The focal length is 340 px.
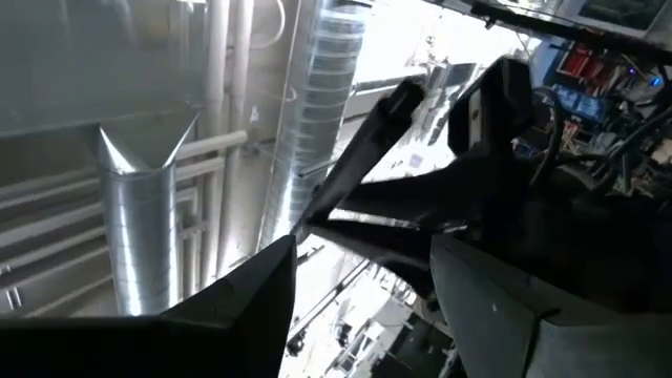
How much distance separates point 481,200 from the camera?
0.458ft

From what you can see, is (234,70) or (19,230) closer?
(19,230)

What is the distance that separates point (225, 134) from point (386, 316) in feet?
10.490

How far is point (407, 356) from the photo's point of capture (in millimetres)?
3836

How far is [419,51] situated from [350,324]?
3.547 meters

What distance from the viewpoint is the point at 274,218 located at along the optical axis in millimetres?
3194

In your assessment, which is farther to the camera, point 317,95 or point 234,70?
point 317,95

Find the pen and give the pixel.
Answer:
(352, 163)

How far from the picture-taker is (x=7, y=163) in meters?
1.529

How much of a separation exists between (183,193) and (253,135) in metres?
0.700

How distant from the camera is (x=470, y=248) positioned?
9.4cm

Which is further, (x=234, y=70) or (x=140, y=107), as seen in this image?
(x=234, y=70)

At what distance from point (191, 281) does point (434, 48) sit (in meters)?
3.563

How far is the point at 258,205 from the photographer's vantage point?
3.180 metres

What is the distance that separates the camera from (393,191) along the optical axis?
5.59 inches

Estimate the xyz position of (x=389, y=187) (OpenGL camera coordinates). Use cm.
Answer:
(2.1, 0.2, -14.3)

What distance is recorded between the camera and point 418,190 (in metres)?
0.142

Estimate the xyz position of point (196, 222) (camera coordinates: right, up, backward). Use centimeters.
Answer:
(-113.5, -24.1, -271.7)
